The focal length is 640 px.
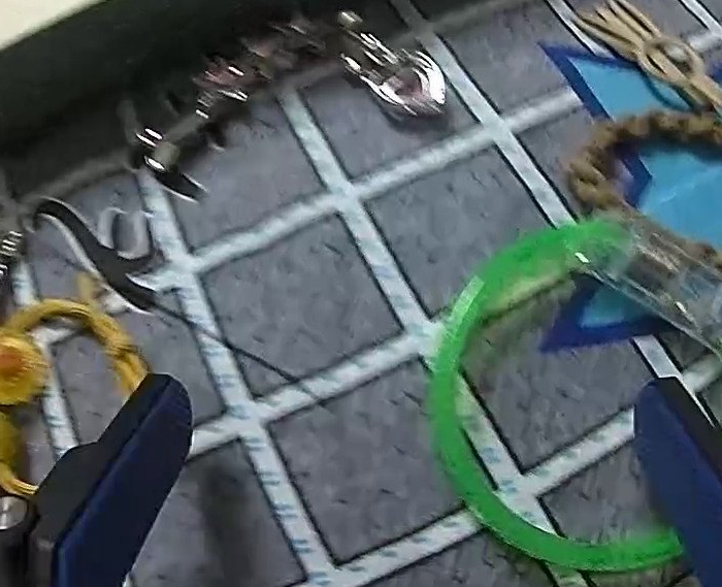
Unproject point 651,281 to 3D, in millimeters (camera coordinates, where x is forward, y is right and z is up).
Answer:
(129, 63, 2)

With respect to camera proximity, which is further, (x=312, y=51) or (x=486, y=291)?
(x=312, y=51)

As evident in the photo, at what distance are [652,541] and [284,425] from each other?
8.2cm

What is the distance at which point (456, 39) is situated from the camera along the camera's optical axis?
168 mm

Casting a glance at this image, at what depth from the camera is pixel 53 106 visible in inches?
6.22

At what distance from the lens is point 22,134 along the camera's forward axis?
161 millimetres

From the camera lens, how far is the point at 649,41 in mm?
159

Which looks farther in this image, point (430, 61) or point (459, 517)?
point (430, 61)

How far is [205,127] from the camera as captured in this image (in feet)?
0.527

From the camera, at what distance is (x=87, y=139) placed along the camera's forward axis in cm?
16.3

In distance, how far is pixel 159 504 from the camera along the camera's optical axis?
10.2 centimetres

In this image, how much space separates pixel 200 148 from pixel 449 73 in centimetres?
7.0

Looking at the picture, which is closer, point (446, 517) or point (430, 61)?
point (446, 517)

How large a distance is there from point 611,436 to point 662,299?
0.032m

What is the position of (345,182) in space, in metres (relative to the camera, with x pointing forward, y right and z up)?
(0.153, -0.004, 0.027)

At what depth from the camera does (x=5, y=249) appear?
0.152m

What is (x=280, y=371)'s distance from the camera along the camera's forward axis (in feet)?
0.450

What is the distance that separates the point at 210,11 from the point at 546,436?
5.34 inches

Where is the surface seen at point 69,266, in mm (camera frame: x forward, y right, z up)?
(150, -74, 5)

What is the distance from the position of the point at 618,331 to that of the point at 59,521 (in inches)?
4.60

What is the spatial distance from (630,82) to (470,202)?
62 mm
